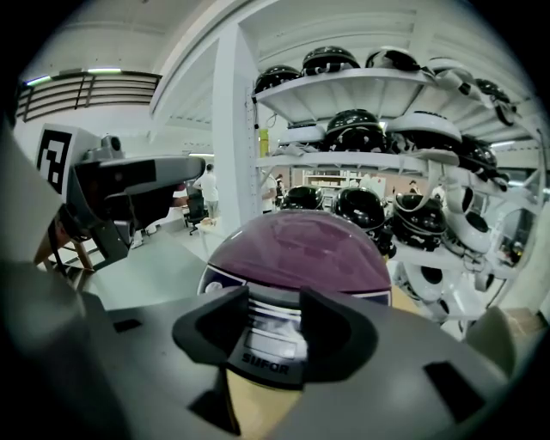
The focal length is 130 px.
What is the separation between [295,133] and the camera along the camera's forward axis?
59.7cm

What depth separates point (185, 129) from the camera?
2226 mm

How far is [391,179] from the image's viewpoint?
10.747 feet

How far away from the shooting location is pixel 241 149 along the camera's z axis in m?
0.717

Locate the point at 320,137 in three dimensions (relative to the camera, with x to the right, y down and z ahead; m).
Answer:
(0.239, -0.448, 0.595)

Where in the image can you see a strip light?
[86,70]

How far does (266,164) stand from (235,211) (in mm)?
361

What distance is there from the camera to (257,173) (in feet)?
2.589

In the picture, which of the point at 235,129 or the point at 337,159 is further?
the point at 235,129

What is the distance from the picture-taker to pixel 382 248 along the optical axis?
25.3 cm

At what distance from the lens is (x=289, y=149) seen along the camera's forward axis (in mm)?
595

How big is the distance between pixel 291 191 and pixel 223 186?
1.618 ft

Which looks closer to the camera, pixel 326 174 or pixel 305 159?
pixel 305 159

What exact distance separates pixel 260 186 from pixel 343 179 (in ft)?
15.699

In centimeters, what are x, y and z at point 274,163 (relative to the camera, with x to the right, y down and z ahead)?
(-0.2, -32.3, 68.5)

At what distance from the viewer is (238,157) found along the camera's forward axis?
715mm

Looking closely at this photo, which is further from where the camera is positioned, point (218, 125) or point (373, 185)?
point (373, 185)

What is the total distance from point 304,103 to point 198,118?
9.371 feet
